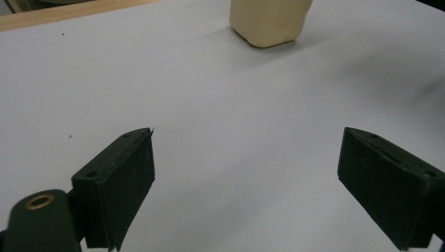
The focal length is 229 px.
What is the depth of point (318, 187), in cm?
17.8
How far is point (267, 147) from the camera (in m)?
0.199
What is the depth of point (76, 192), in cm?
6.2
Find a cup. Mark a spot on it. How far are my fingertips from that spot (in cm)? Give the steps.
Where the fingertips would meet: at (242, 141), depth ≈ 11.4 cm
Cup: at (269, 20), depth ≈ 26.2 cm
Ahead = object depth - fingertip depth = 26.2 - 11.4 = 14.8 cm
Right of the fingertips ≈ 4.4 cm
Down from the fingertips ≈ -12.9 cm
Straight-line distance = √(ahead² + right² + down²) = √(14.8² + 4.4² + (-12.9)²) = 20.1 cm
